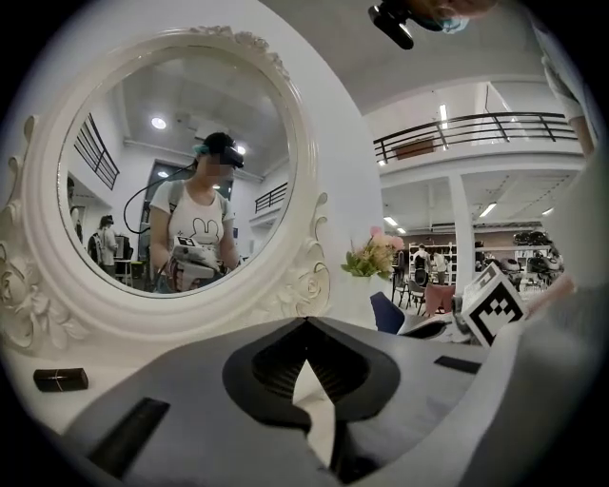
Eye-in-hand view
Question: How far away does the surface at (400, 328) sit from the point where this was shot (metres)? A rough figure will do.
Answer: 0.70 metres from the camera.

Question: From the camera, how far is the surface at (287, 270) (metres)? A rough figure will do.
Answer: That's 0.27 metres.

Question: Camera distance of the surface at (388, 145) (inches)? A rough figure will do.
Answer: About 102 inches from the camera.

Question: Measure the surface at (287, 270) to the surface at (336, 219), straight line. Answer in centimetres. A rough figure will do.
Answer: 22 centimetres

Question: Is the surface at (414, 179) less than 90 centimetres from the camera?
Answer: nope

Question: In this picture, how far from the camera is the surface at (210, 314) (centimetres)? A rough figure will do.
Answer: Looks like 16 centimetres.

